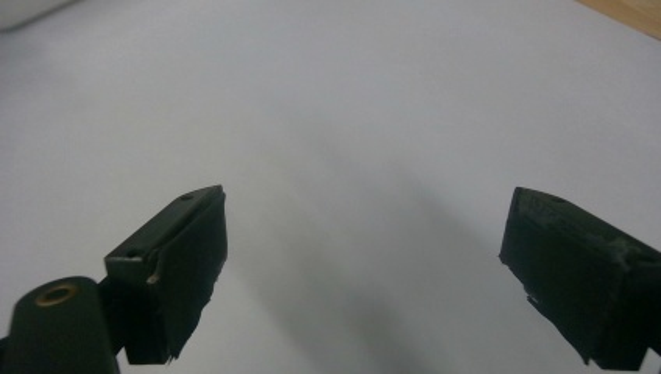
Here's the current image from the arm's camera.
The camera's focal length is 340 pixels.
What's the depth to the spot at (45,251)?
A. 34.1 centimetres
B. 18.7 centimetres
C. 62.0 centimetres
B
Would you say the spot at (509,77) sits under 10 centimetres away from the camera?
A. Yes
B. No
B
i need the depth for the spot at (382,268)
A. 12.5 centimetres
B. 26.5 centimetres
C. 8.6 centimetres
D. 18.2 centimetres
D
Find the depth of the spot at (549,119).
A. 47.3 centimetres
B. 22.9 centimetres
B
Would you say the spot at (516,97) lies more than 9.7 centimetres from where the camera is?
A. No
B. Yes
B
